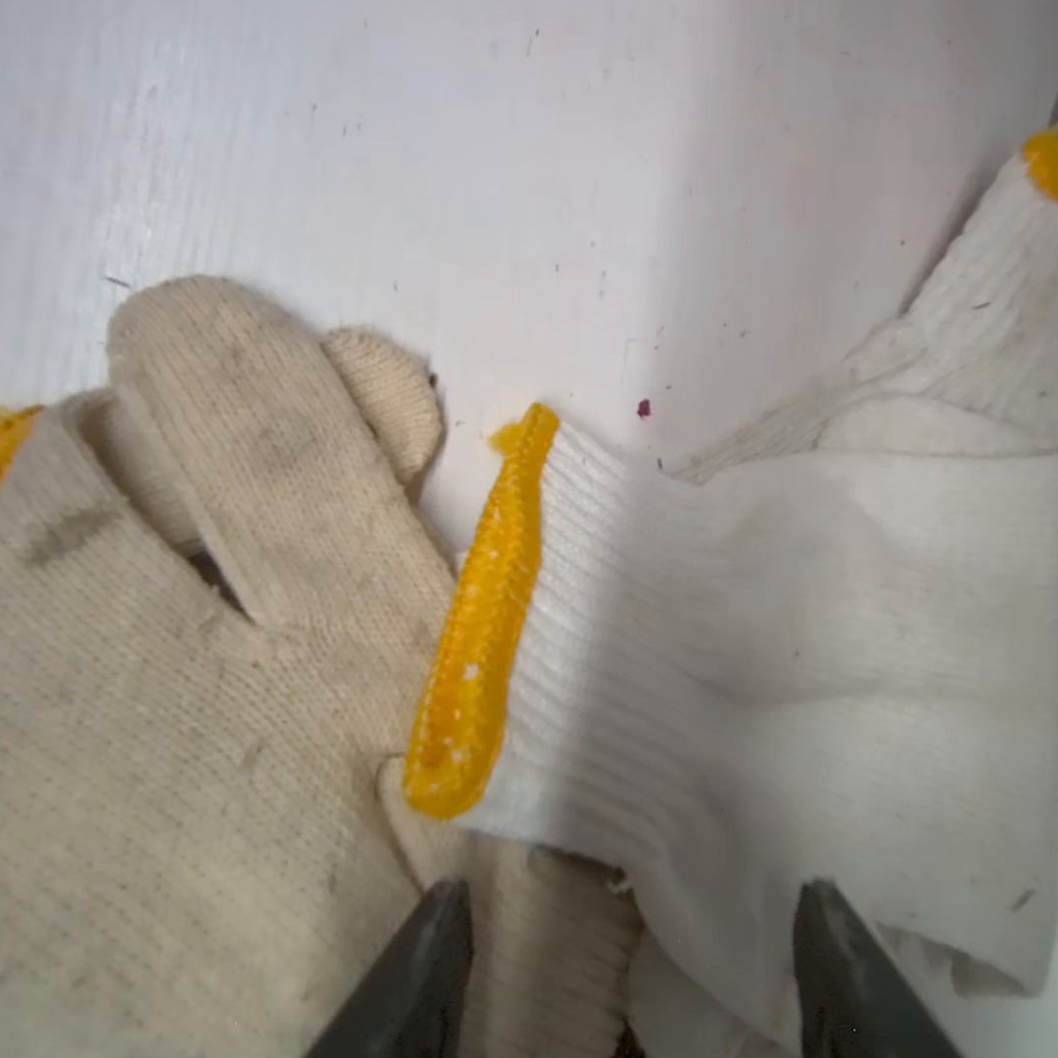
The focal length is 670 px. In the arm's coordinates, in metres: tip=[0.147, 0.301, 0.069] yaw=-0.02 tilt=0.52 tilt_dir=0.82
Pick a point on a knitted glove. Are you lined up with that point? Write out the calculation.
Knitted glove: at (117, 895)
Spot straight below the gripper: (581, 823)
Error right in the image: about -0.068 m
Error up in the image: about 0.004 m
Image right, in the arm's axes = (cos(yaw), sin(yaw)) = (cos(-0.02), sin(-0.02)) = (1.000, -0.020)
Image up, in the arm's axes = (-sin(yaw), cos(yaw)) = (0.020, 1.000)
Move = error right * image right + error up * image up = -0.068 * (1.000, -0.020) + 0.004 * (0.020, 1.000) = (-0.068, 0.005) m
Goal = tip + move = (0.147, 0.301) + (-0.068, 0.005) = (0.079, 0.306) m
Length of the move = sqrt((-0.068)^2 + 0.005^2) = 0.068 m
Lined up (within 0.02 m)? 0.068 >= 0.02, so no
